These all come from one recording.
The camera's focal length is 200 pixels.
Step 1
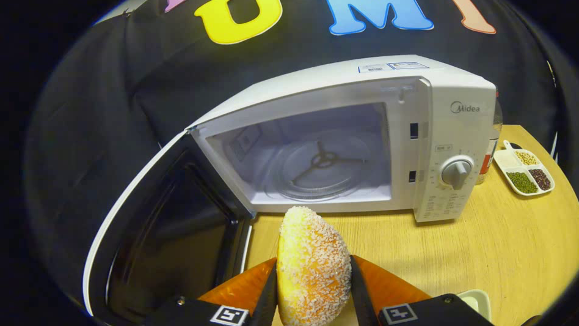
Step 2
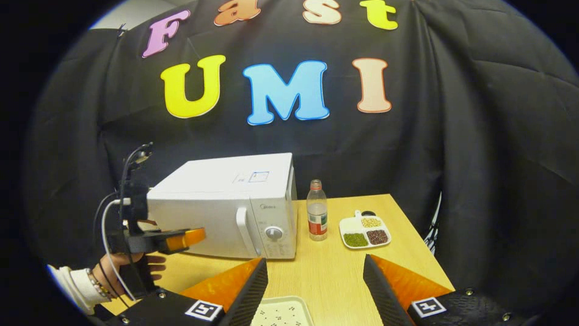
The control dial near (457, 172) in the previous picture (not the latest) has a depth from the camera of 160 millimeters.
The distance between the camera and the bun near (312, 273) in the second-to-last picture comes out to 96 millimeters.
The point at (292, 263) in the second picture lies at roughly 459 millimeters from the camera.
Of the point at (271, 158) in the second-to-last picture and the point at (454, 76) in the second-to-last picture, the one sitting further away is the point at (271, 158) in the second-to-last picture.
